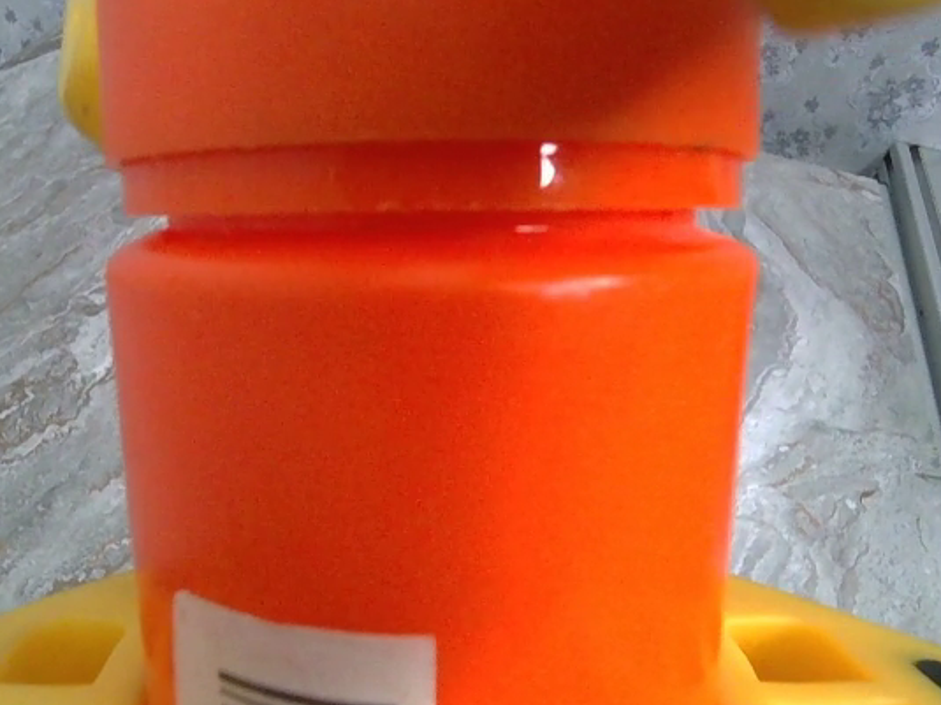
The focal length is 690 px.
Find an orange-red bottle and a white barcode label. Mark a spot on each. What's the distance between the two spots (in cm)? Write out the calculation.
Orange-red bottle: at (430, 329), depth ≈ 4.4 cm
White barcode label: at (264, 686), depth ≈ 5.1 cm
Offset in the image plane ≈ 2.9 cm
Depth offset = 5.1 - 4.4 = 0.7 cm
Straight-line distance = sqrt(offset in the image plane^2 + depth offset^2) = sqrt(2.9^2 + 0.7^2) = 3.0 cm
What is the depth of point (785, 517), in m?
0.351
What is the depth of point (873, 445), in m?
0.385
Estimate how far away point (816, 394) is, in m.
0.405
